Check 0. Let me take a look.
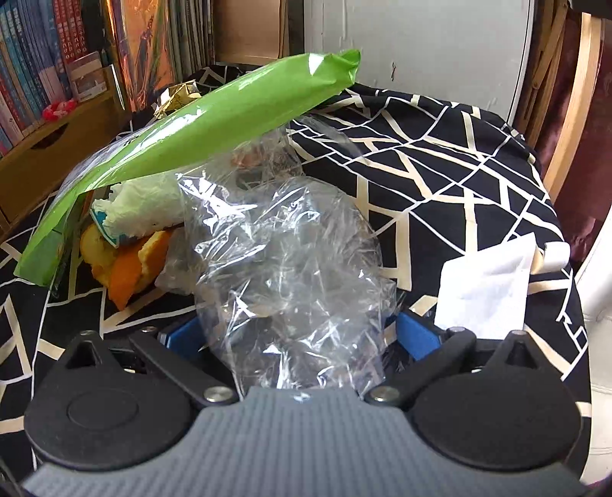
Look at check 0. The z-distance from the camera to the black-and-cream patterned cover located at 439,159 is 0.265 m.
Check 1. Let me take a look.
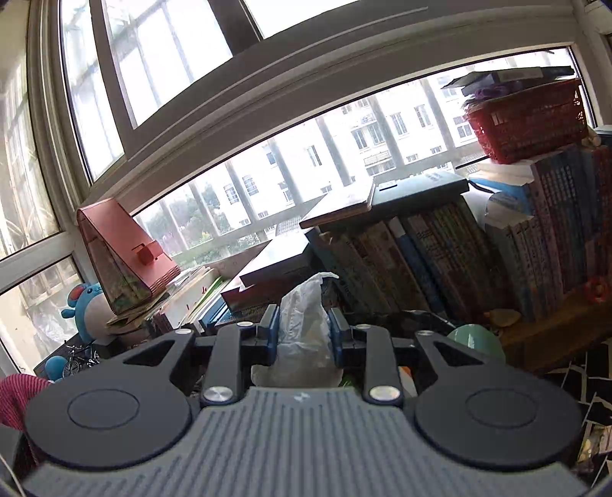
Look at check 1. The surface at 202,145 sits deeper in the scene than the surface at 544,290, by 0.219 m.
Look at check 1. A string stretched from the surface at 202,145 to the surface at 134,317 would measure 0.357 m.
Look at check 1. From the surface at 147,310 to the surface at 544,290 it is 0.656 m.
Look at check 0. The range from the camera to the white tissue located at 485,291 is 0.136 m.
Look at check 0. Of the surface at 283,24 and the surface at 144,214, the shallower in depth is the surface at 144,214.
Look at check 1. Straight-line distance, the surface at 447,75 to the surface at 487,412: 0.564 m.
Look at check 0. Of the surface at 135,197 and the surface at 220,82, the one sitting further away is the surface at 220,82.
